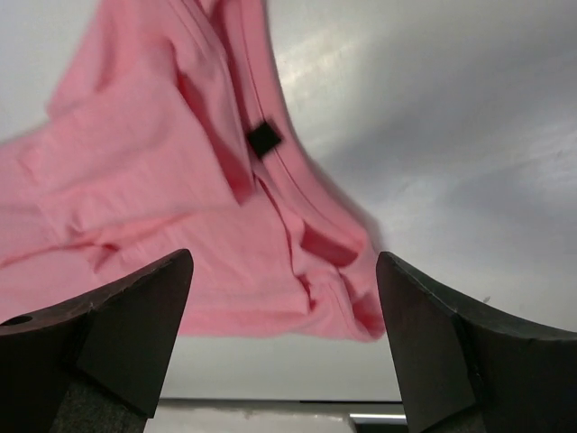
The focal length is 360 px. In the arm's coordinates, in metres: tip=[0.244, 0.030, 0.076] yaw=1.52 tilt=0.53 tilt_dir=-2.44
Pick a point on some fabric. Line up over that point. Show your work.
Fabric: at (141, 170)
Spot straight below the gripper: (326, 202)
Gap right in the picture ~ -0.118 m
Gap up in the picture ~ 0.006 m
Picture right, in the arm's axes = (cos(yaw), sin(yaw)) = (cos(1.52), sin(1.52)) = (0.051, 0.999)
Picture up, in the arm's axes = (-sin(yaw), cos(yaw)) = (-0.999, 0.051)
Move = gap right * picture right + gap up * picture up = -0.118 * (0.051, 0.999) + 0.006 * (-0.999, 0.051) = (-0.012, -0.118) m
Goal = tip + move = (0.244, 0.030) + (-0.012, -0.118) = (0.232, -0.088) m
Length of the move = sqrt((-0.012)**2 + (-0.118)**2) = 0.119 m
Lined up to begin with (within 0.02 m)? 0.119 >= 0.02, so no
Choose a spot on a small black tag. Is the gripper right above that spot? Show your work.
Small black tag: at (263, 139)
Spot straight below the gripper: (326, 202)
Gap right in the picture ~ -0.036 m
Gap up in the picture ~ 0.032 m
Picture right, in the arm's axes = (cos(yaw), sin(yaw)) = (cos(1.52), sin(1.52)) = (0.051, 0.999)
Picture up, in the arm's axes = (-sin(yaw), cos(yaw)) = (-0.999, 0.051)
Move = gap right * picture right + gap up * picture up = -0.036 * (0.051, 0.999) + 0.032 * (-0.999, 0.051) = (-0.034, -0.034) m
Goal = tip + move = (0.244, 0.030) + (-0.034, -0.034) = (0.210, -0.004) m
Length of the move = sqrt((-0.034)**2 + (-0.034)**2) = 0.048 m
Lined up (within 0.02 m)? 0.048 >= 0.02, so no
